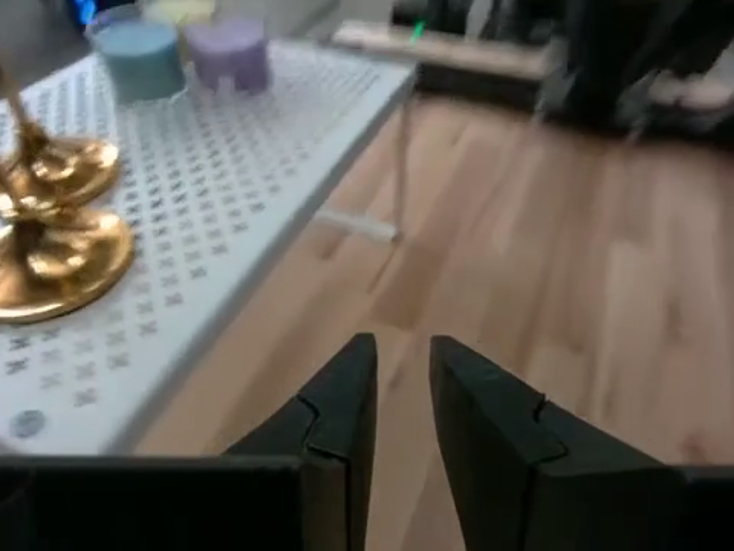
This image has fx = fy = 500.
Q1. Estimate the camera's range to the point at x=194, y=153.
1) 28.3 cm
2) 16.1 cm
A1. 1)

Q2. Work out whether the point at x=707, y=383 or the point at x=107, y=447 is the more distant one.
1) the point at x=707, y=383
2) the point at x=107, y=447
A2. 1)

Q3. From this vantage point, how far off is the point at x=678, y=228?
1) 51.7 cm
2) 214.0 cm
3) 105.2 cm
A3. 1)

Q4. Depth estimate for the point at x=190, y=201, please.
1) 25.0 cm
2) 38.9 cm
A4. 1)

Q5. Camera-to-point at x=519, y=360 range?
1) 25.9 cm
2) 37.2 cm
3) 53.6 cm
A5. 2)

Q6. Work out how far the point at x=542, y=290 is from the camera's viewpoint.
1) 179.7 cm
2) 368.4 cm
3) 87.7 cm
4) 42.8 cm
A6. 4)

